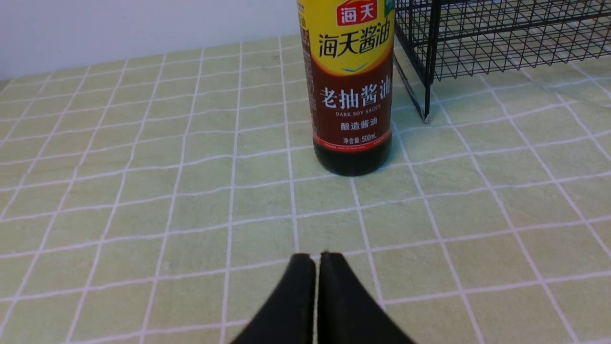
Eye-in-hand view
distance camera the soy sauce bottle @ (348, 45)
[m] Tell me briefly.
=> From the lens, the soy sauce bottle @ (348, 45) is about 0.265m away.
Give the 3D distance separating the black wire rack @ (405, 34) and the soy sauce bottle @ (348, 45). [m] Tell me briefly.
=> The distance from the black wire rack @ (405, 34) to the soy sauce bottle @ (348, 45) is 0.189m.
